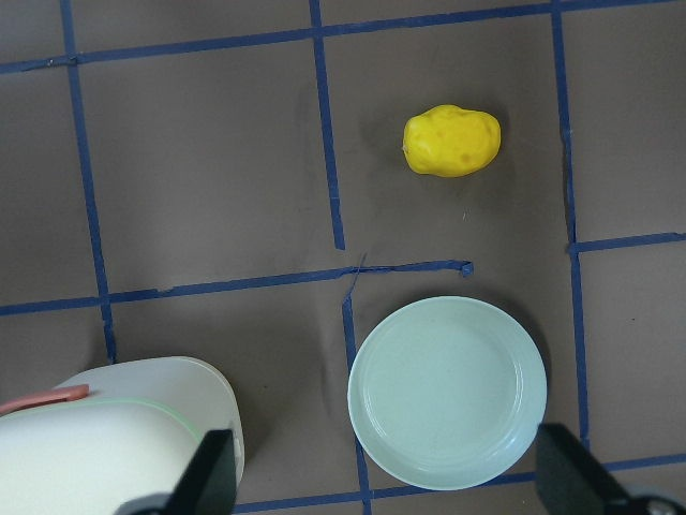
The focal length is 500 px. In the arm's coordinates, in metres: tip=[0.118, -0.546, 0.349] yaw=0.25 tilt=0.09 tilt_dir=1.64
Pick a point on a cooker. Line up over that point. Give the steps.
Cooker: at (119, 440)
Spot straight below the gripper: (352, 306)
Gap right in the picture: about -0.166 m
Gap up in the picture: about -0.067 m
Picture right, in the arm's axes = (cos(yaw), sin(yaw)) = (cos(0.25), sin(0.25)) = (0.969, 0.247)
Picture up, in the arm's axes = (-sin(yaw), cos(yaw)) = (-0.247, 0.969)
Move = gap right * picture right + gap up * picture up = -0.166 * (0.969, 0.247) + (-0.067) * (-0.247, 0.969) = (-0.144, -0.106) m
Goal = tip + move = (0.118, -0.546) + (-0.144, -0.106) = (-0.026, -0.652) m
Distance to move = sqrt((-0.144)^2 + (-0.106)^2) = 0.179 m
Lined up to begin with (within 0.02 m)? 0.179 >= 0.02, so no
